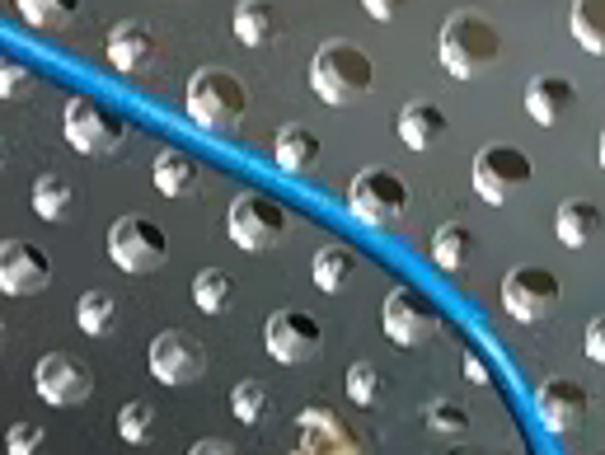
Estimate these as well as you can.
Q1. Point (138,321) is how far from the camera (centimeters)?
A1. 24 centimeters.

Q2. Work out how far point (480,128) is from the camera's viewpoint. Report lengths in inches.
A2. 8 inches.

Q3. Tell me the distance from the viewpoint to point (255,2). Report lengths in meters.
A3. 0.22 meters.

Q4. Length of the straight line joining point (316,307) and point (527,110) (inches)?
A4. 2 inches.

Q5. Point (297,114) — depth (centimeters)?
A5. 22 centimeters.

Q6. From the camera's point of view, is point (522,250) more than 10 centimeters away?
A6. Yes.

